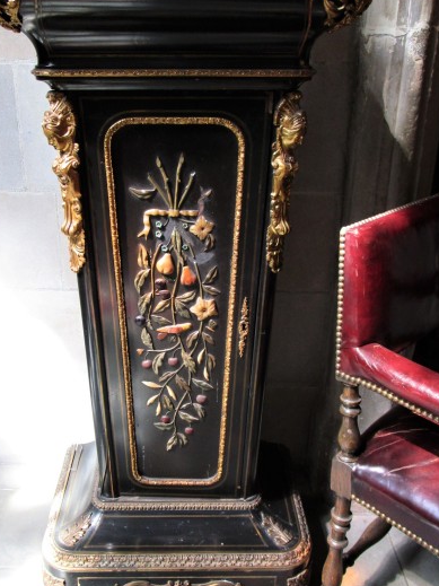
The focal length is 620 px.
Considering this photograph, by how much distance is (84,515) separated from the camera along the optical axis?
155cm

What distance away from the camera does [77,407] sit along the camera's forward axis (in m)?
1.97

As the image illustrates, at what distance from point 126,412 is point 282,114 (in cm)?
75

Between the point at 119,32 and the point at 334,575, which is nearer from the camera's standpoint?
the point at 119,32

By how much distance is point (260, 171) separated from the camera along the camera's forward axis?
1215mm

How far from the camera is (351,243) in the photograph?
1195 millimetres

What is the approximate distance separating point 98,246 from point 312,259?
70cm

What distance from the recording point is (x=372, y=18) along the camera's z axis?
148 centimetres

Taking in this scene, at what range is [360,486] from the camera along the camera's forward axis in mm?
1313

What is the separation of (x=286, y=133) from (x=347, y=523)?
0.85 meters

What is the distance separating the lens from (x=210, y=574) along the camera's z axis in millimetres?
1495

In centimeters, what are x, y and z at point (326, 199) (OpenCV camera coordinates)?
(29, -25, 169)

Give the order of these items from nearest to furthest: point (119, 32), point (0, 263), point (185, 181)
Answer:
1. point (119, 32)
2. point (185, 181)
3. point (0, 263)

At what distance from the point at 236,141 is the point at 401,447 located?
2.35 ft

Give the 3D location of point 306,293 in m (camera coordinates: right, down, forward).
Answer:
(0.25, 0.00, 1.79)

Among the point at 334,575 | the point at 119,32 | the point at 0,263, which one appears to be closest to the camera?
the point at 119,32

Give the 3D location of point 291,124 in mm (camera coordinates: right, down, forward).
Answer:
(135, -314, 1156)

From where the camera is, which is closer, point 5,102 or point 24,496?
point 5,102

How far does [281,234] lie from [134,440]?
612 millimetres

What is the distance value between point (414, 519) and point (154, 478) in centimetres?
62

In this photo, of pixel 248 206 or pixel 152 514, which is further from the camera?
pixel 152 514

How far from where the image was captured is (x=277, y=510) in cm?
160

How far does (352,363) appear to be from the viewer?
1231 millimetres
